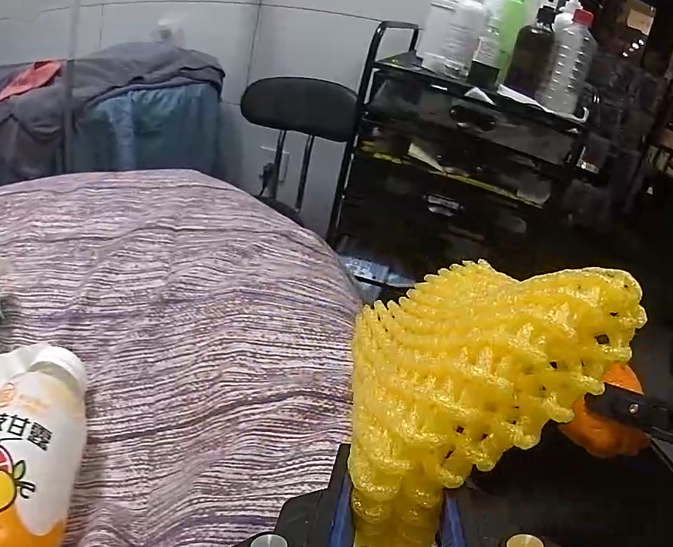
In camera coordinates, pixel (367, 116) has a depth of 71.5 centimeters.
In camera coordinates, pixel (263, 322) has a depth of 28.1 centimeters.
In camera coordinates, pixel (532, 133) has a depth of 64.8 centimeters.
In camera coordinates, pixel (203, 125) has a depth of 107.1 centimeters.
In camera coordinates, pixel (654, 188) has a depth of 318.5 centimeters.
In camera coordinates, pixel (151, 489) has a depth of 21.5 centimeters.
